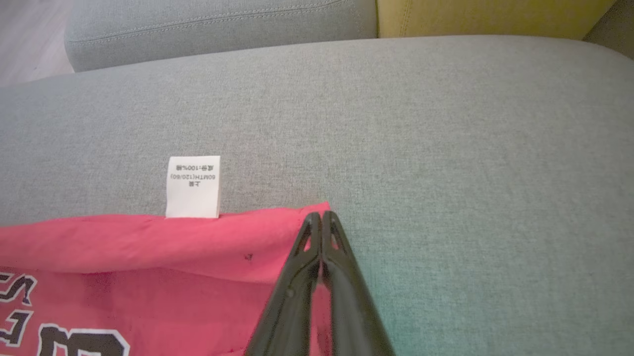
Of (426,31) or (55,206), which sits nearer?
(55,206)

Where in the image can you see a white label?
(193, 187)

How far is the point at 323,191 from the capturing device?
7.19 inches

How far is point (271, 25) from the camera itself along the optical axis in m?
0.372

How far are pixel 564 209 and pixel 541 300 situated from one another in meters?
0.067

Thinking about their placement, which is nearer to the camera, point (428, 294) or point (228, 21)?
point (428, 294)

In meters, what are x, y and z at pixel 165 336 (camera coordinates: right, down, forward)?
(-0.088, 0.080, 0.139)

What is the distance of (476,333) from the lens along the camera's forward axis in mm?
142

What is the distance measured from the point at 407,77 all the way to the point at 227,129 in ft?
0.556

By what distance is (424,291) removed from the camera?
152mm

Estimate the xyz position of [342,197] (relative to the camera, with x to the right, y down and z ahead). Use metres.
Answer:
(0.018, 0.000, 0.179)

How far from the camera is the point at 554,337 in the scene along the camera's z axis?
0.448 feet

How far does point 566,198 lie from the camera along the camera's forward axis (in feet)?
0.540

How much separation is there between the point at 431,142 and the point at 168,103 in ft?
0.826

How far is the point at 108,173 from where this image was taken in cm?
21.6

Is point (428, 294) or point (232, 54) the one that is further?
point (232, 54)

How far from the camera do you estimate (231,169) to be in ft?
0.654

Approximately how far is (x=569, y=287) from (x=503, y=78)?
178 millimetres
